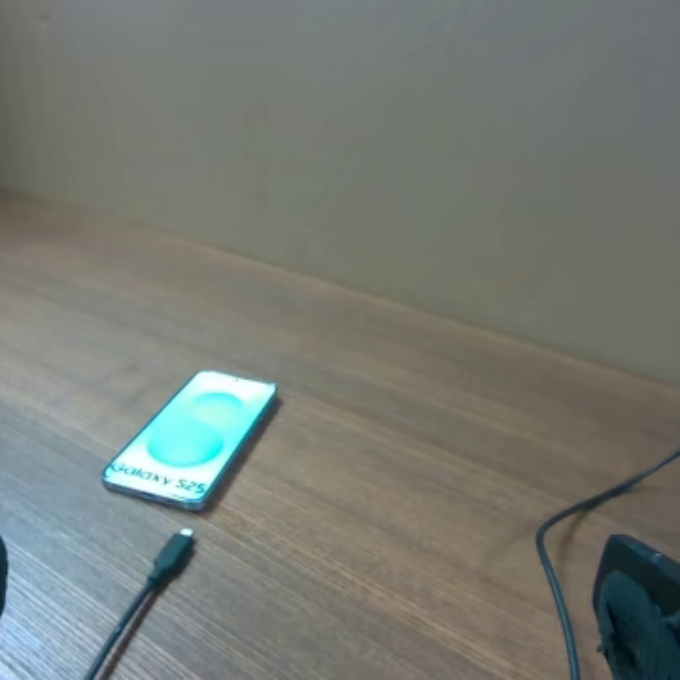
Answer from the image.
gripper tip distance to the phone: 305 millimeters
